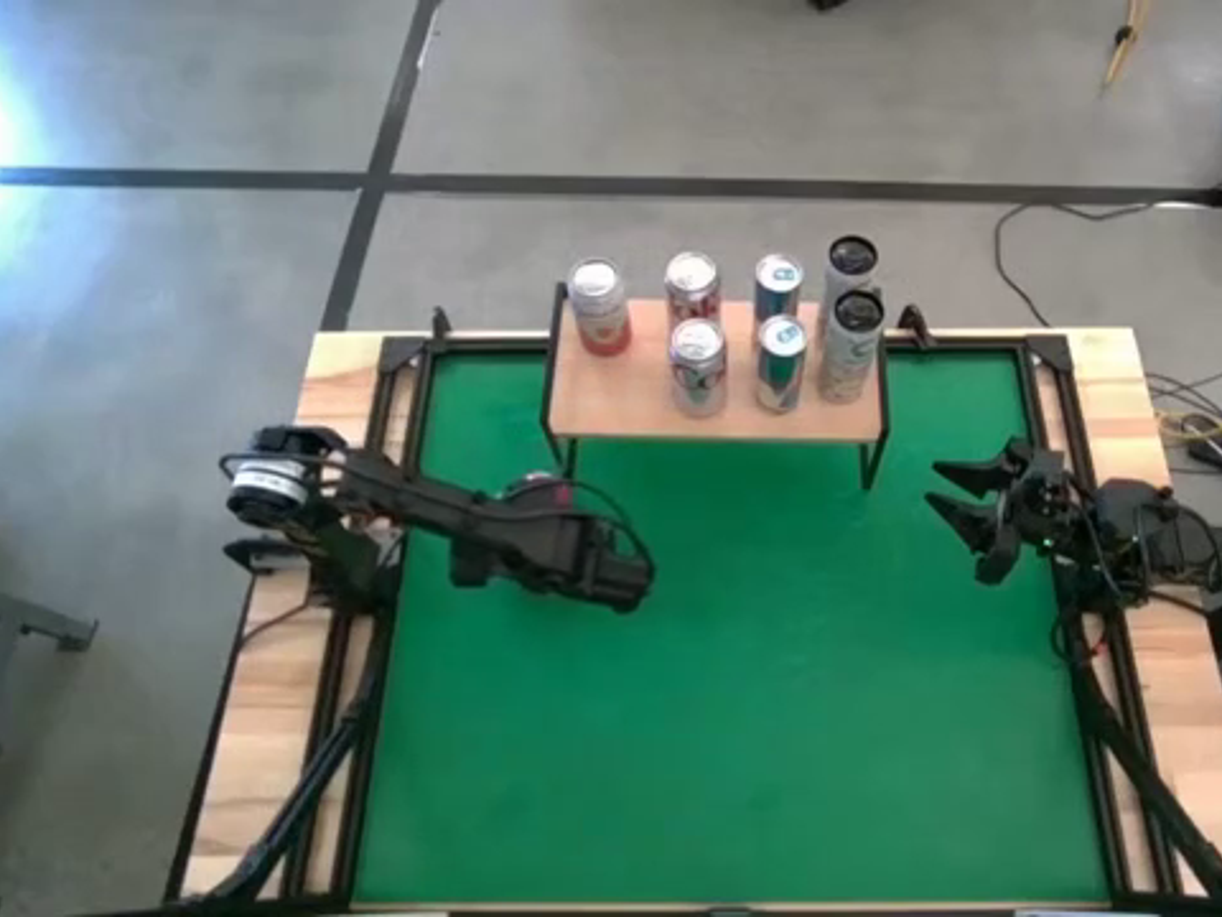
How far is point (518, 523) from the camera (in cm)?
74.2
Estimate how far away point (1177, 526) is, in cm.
84.7
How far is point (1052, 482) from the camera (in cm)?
80.1
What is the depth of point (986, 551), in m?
0.853
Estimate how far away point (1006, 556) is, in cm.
80.1
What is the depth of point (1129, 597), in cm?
91.1
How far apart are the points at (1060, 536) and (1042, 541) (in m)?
0.019
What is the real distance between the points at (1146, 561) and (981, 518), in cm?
16.7
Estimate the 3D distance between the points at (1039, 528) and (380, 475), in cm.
64.9
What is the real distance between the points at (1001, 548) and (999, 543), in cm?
0.6
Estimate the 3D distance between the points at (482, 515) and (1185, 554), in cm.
70.4
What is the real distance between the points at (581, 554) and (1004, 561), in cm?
41.6
